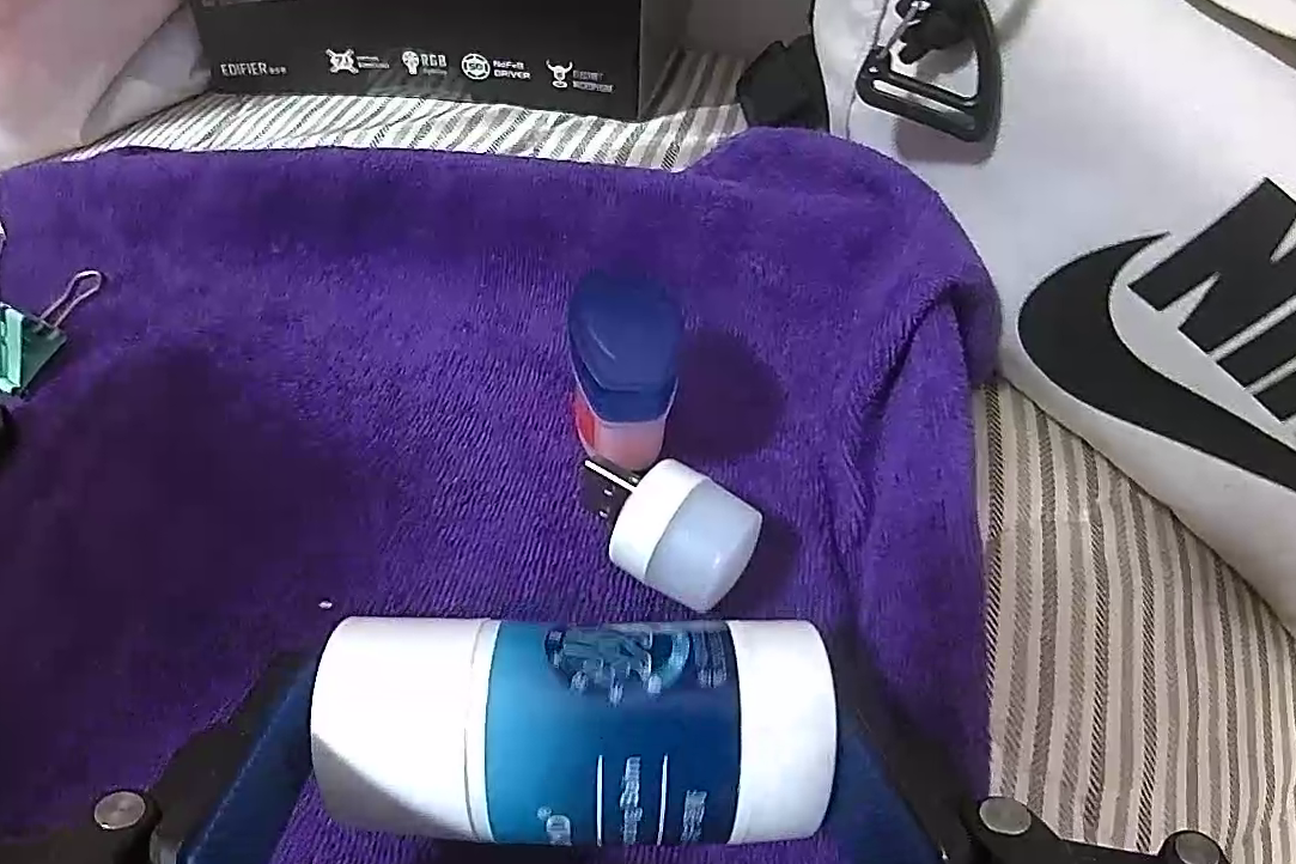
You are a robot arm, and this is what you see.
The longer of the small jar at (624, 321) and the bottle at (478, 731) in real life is the bottle.
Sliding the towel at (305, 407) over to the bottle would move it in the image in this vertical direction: down.
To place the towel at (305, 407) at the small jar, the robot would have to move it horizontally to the right in the image.
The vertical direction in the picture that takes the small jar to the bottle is down.
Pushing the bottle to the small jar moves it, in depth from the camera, farther
